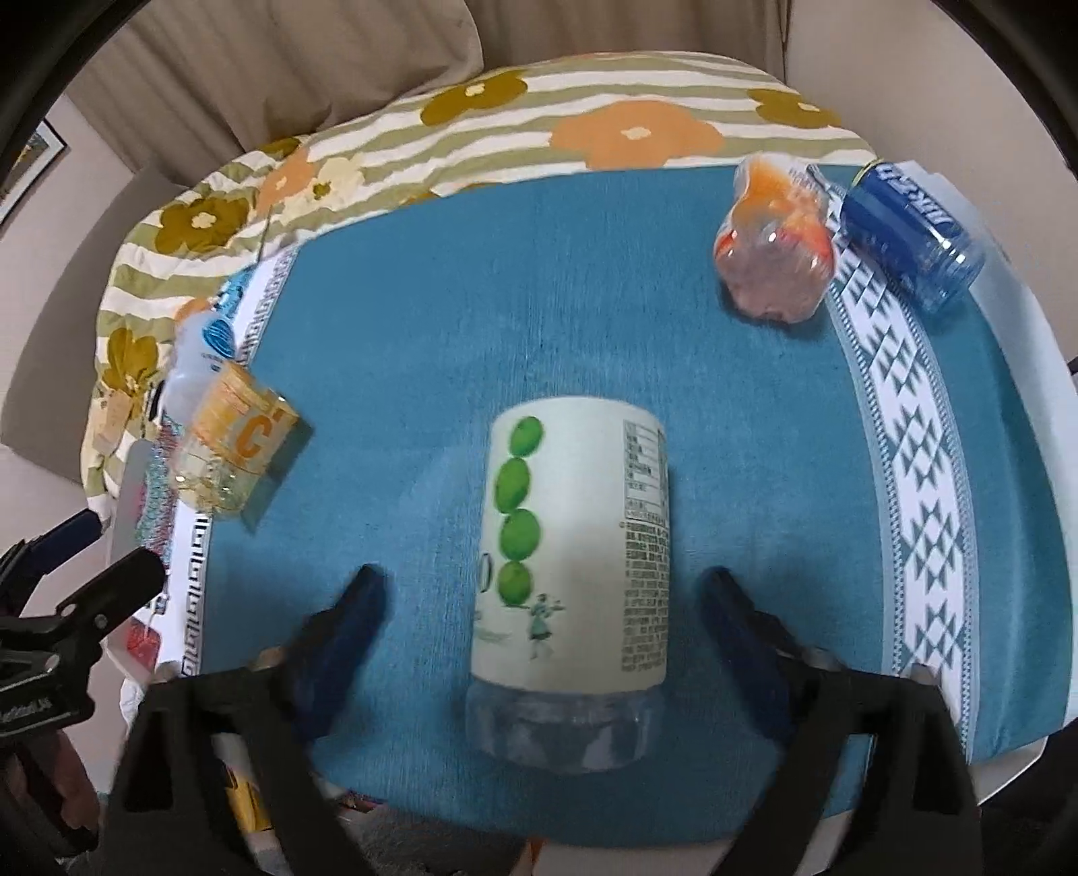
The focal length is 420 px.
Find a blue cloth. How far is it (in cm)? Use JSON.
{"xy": [472, 304], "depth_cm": 22.3}
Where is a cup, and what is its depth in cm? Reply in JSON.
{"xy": [577, 560], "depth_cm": 10.4}
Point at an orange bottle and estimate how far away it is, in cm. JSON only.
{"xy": [775, 250], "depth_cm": 13.6}
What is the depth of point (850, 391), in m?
0.159
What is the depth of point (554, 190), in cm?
24.6
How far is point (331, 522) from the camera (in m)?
0.197
